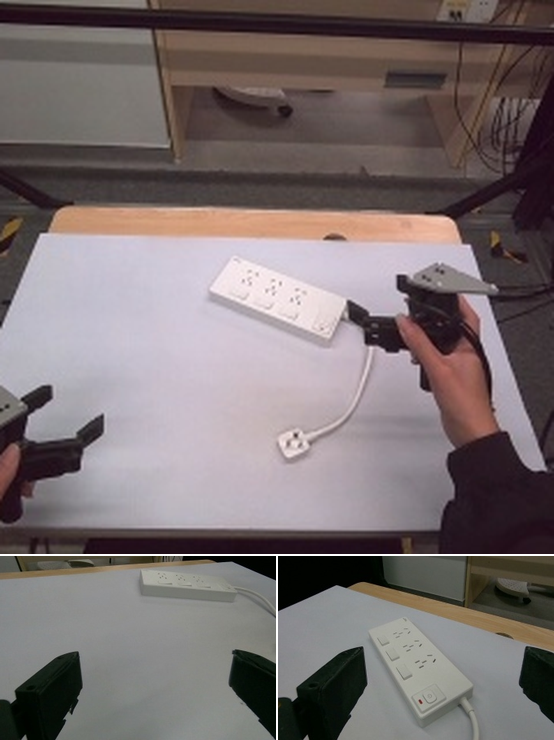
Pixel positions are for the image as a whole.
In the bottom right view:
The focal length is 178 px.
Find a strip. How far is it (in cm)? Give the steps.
Location: (418, 667)
Endpoints: (404, 695), (454, 666)
Size in pixels = √((454 − 404)² + (695 − 666)²) = 58 px
True size ≈ 8.4 cm
Depth = focal length × true size / size in pixels = 178 × 8.4 / 58 = 25.8 cm
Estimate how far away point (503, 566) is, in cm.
127.2
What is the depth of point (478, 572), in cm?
139.4
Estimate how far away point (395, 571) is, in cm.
178.9
